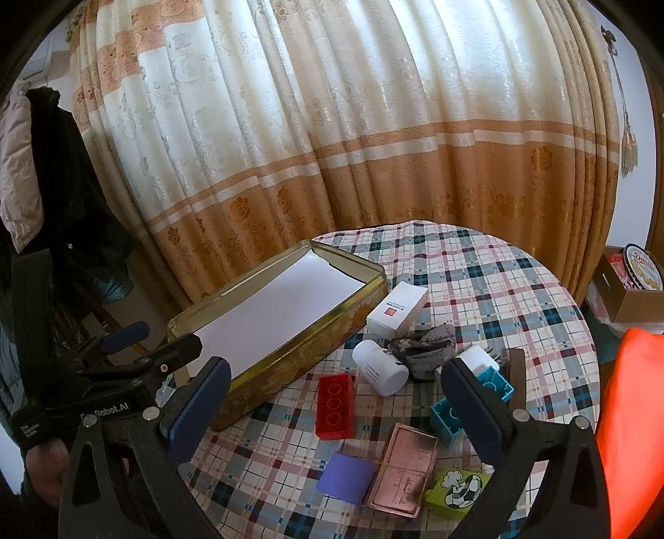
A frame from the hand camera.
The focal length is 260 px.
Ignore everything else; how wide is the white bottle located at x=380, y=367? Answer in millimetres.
34 mm

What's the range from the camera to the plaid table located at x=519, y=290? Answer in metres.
0.268 m

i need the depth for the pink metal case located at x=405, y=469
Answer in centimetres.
14.8 cm

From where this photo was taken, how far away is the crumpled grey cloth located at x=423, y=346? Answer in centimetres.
22.4 cm

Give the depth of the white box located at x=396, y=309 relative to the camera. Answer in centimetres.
28.8 cm

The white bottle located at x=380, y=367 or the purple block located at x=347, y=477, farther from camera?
the white bottle

